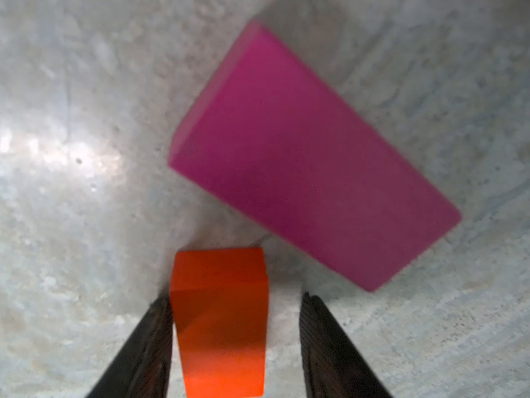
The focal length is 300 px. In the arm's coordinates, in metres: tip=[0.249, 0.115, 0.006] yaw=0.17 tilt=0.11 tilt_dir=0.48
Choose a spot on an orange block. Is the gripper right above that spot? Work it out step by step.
Orange block: at (220, 330)
Spot straight below the gripper: (232, 335)
Offset right in the image ~ -0.004 m
Offset up in the image ~ 0.012 m
Image right, in the arm's axes = (cos(yaw), sin(yaw)) = (cos(0.17), sin(0.17)) = (0.986, 0.169)
Image up, in the arm's axes = (-sin(yaw), cos(yaw)) = (-0.169, 0.986)
Move = offset right * image right + offset up * image up = -0.004 * (0.986, 0.169) + 0.012 * (-0.169, 0.986) = (-0.006, 0.011) m
Target = tip + move = (0.249, 0.115) + (-0.006, 0.011) = (0.243, 0.126) m
Length of the move = sqrt((-0.006)**2 + 0.011**2) = 0.013 m
Lined up (within 0.02 m)? 0.013 < 0.02, so yes
